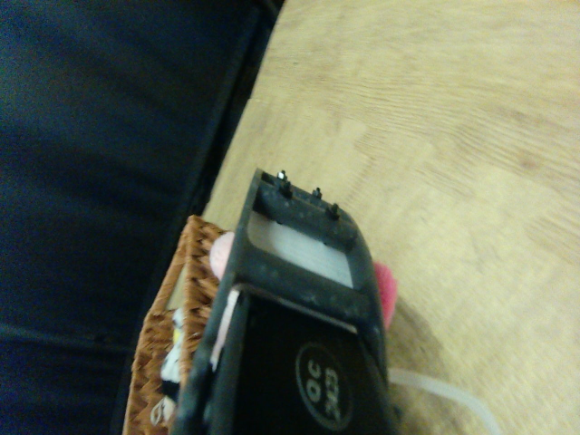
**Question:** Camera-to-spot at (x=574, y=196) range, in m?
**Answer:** 0.095m

